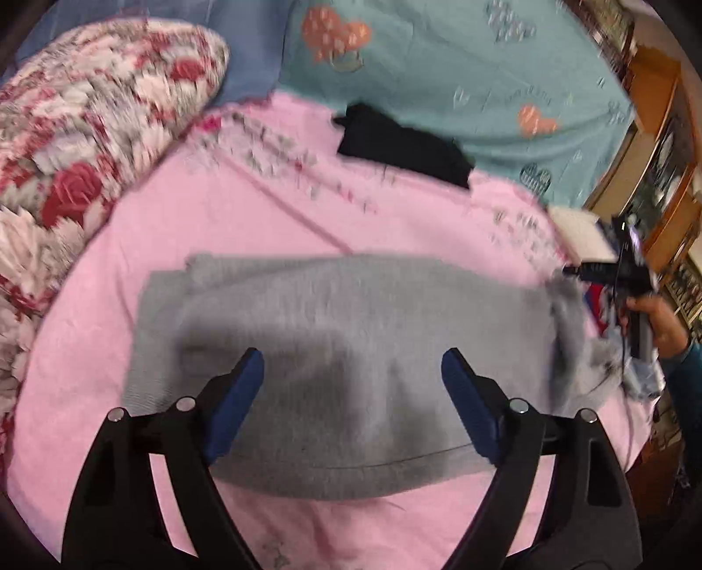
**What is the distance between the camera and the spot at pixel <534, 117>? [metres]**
About 0.518m.

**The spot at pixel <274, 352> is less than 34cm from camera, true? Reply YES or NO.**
YES

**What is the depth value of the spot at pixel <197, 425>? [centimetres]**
6.1cm from the camera.

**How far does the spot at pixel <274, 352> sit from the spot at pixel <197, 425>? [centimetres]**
About 9.0cm.

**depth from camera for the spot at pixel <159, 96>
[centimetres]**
I'd say 22.1cm.

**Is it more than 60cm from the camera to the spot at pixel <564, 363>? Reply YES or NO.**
NO

